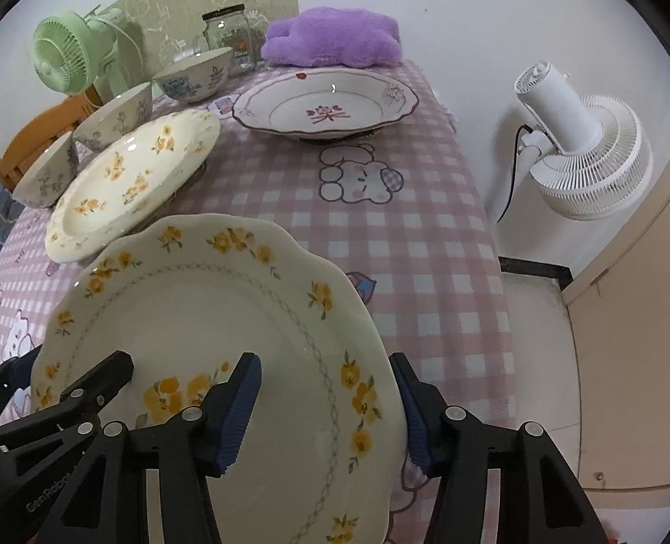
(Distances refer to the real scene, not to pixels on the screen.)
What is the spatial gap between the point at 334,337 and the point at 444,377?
2.47 inches

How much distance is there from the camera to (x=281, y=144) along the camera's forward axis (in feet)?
0.768

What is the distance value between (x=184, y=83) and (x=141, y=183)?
6.76 inches

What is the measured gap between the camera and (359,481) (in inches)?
3.12

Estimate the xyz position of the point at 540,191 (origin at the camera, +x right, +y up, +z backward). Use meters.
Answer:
(0.373, 0.151, -0.391)

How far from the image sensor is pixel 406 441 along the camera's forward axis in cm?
8.0

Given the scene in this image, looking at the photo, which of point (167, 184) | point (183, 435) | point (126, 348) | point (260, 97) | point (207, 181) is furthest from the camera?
point (260, 97)

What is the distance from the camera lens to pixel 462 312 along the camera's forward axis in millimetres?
143

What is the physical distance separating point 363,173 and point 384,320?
11.9cm

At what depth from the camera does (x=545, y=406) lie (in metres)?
0.712

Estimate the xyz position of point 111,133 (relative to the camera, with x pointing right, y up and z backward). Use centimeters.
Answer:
(-26.1, 17.1, -22.2)

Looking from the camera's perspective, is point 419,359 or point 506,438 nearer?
point 506,438

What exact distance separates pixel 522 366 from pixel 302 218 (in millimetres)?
1008

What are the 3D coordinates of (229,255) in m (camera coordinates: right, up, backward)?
(-0.054, 0.009, -0.137)

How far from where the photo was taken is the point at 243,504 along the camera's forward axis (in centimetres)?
8.8

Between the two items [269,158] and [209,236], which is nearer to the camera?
[209,236]

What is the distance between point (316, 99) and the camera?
0.894 ft

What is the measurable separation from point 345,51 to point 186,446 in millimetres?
483

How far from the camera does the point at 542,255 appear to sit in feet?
2.850

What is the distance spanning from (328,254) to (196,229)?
3.05 inches

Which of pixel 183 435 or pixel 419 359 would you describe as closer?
pixel 183 435

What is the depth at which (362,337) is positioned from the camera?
102 mm

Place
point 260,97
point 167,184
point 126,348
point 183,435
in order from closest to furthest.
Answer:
point 183,435 → point 126,348 → point 167,184 → point 260,97
